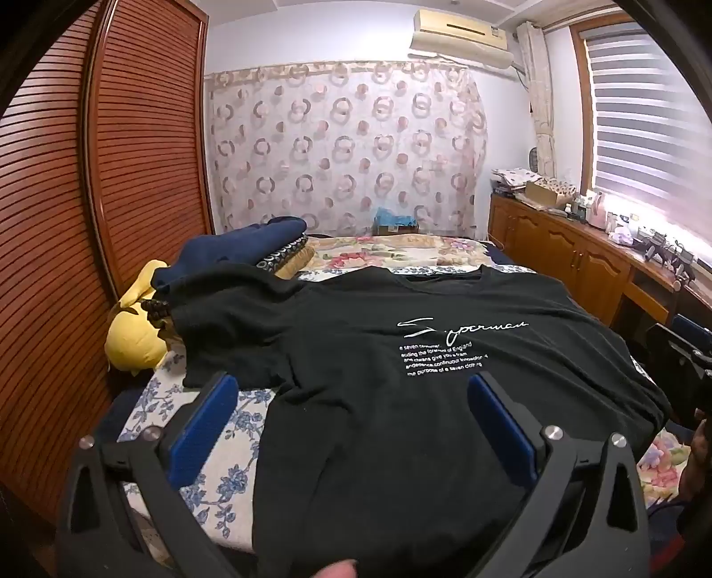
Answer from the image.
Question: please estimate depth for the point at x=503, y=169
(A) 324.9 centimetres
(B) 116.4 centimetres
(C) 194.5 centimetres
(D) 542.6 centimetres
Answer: (C)

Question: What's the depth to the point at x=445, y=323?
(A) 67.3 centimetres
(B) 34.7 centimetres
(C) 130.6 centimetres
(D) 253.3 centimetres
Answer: (B)

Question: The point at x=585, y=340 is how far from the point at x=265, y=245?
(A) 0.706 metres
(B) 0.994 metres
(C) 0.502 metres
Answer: (C)

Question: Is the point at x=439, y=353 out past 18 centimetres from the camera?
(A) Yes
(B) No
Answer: (A)

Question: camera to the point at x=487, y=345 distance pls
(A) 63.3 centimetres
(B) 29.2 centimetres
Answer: (B)

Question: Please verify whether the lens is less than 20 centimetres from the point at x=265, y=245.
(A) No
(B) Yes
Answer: (A)

